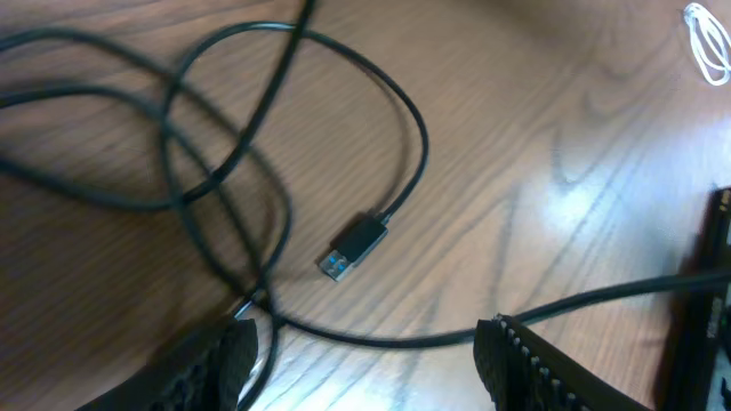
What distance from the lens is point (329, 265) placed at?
190mm

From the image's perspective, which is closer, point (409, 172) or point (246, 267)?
point (246, 267)

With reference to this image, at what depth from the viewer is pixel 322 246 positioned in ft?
0.63

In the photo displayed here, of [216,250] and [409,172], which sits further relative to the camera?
[409,172]

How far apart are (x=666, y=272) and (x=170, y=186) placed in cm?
40.9

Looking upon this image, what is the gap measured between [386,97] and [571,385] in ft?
0.67

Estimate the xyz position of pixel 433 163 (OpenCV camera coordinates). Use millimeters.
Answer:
(42, -28, 241)

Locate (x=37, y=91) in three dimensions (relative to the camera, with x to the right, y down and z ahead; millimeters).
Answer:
(-137, -47, 152)

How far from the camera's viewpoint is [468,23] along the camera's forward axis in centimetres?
29.7

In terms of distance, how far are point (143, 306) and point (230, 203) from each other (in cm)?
5.6

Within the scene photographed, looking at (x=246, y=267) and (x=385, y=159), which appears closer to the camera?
(x=246, y=267)

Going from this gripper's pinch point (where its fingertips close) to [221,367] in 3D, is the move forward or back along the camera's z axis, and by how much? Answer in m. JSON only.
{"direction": "back", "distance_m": 0.028}

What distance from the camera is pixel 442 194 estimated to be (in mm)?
239

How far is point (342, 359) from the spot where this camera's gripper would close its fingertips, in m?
0.10

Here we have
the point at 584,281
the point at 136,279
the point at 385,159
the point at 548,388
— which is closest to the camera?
the point at 548,388

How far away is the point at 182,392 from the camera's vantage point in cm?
6.2

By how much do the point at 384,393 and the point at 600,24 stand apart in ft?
1.45

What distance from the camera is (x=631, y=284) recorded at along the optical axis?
308 millimetres

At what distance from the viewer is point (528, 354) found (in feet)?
0.24

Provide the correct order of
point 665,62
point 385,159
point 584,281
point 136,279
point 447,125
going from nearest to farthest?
point 136,279 < point 385,159 < point 447,125 < point 584,281 < point 665,62

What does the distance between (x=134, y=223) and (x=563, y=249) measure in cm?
27.8

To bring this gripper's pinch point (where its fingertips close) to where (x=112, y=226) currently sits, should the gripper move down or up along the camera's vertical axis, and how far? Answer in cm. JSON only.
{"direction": "up", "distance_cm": 2.5}

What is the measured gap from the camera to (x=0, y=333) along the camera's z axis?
0.13 m

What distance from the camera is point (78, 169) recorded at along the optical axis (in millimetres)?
152

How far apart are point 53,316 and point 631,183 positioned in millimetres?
429

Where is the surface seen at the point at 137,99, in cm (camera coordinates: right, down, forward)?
(-10.6, -4.9, 16.8)

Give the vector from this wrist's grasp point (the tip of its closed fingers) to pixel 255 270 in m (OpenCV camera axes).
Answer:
(-0.052, -0.004, 0.079)
